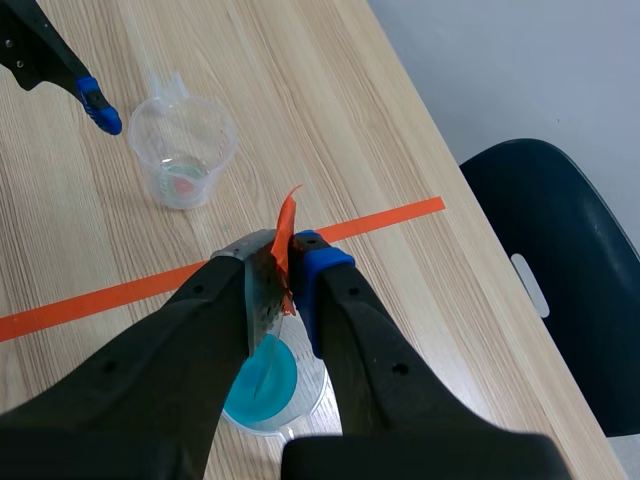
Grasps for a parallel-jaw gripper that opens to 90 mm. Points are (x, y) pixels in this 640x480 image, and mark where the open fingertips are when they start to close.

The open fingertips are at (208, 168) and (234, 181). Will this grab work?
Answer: Yes

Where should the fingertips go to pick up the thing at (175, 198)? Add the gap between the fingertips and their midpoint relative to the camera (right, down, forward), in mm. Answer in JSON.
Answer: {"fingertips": [[197, 143], [254, 145]], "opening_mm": 56, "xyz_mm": [-100, -94, 396]}

